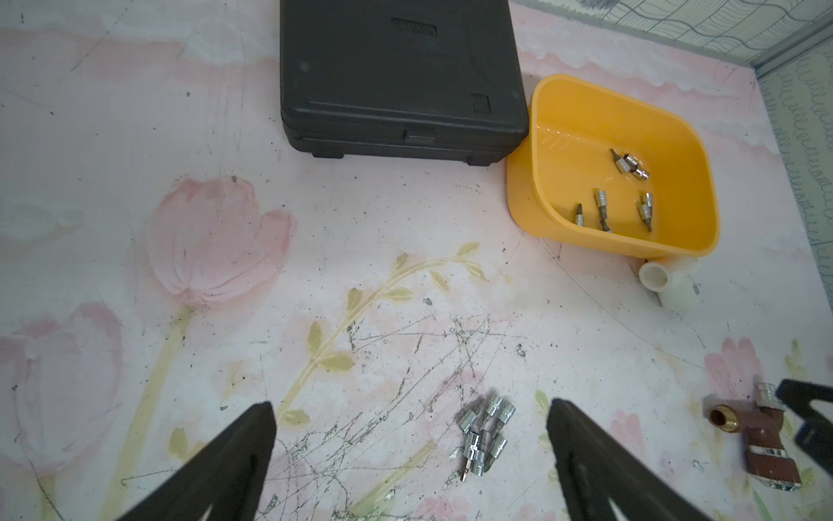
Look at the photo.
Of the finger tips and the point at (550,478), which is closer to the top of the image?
the finger tips
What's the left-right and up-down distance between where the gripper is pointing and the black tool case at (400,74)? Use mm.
9 mm left, 103 mm up
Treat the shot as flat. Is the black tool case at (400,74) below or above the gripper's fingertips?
above
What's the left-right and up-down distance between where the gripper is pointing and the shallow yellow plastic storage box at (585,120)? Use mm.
213 mm right, 63 mm up
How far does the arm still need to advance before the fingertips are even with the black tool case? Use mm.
230 mm
